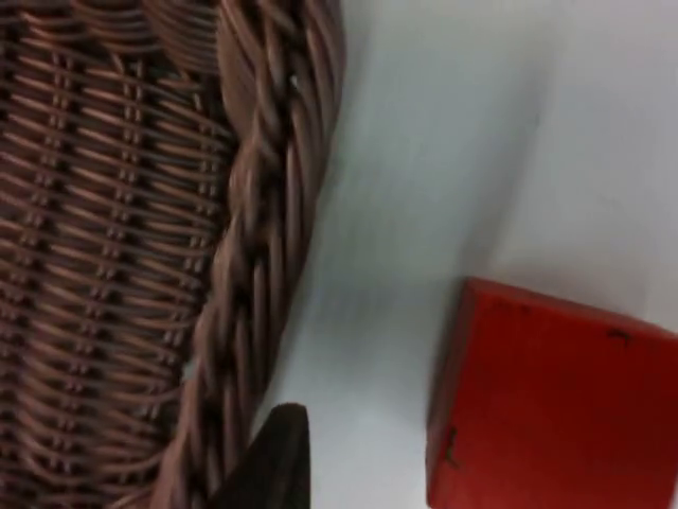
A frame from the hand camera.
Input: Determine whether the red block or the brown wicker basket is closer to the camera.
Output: Checking the red block against the brown wicker basket, the one with less depth is the red block.
